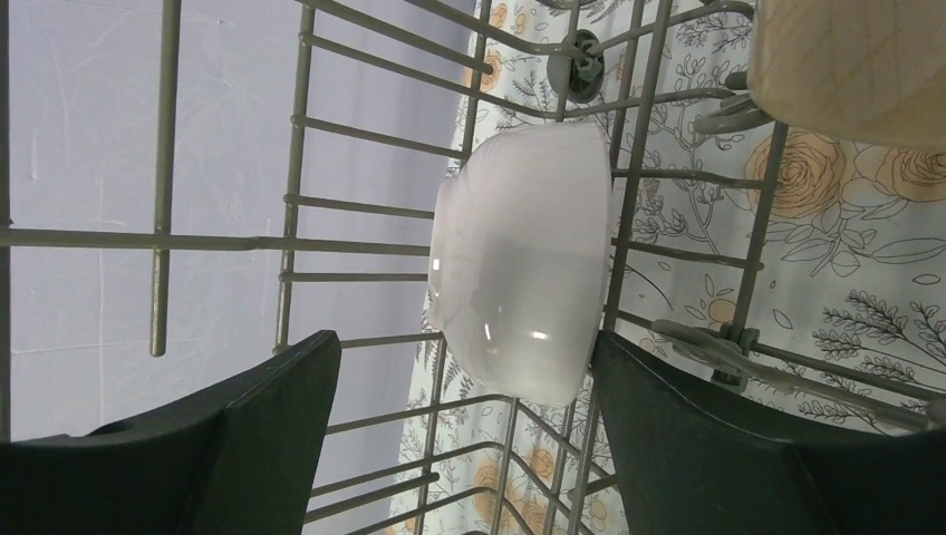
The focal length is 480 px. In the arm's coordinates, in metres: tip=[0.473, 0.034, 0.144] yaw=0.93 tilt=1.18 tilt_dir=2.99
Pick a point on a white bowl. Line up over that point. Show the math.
White bowl: at (520, 242)
Spot straight below the gripper: (471, 332)
Error right in the picture: about 0.018 m
Error up in the picture: about 0.026 m
Picture right, in the arm's axes = (cos(yaw), sin(yaw)) = (cos(0.93), sin(0.93)) = (0.598, 0.802)
Picture up, in the arm's axes = (-sin(yaw), cos(yaw)) = (-0.802, 0.598)
Move = error right * picture right + error up * picture up = 0.018 * (0.598, 0.802) + 0.026 * (-0.802, 0.598) = (-0.010, 0.030) m
Target = tip + move = (0.473, 0.034) + (-0.010, 0.030) = (0.463, 0.064) m
Length of the move = sqrt((-0.010)^2 + 0.030^2) = 0.032 m
Lined up before the move (within 0.02 m)? 0.032 >= 0.02, so no
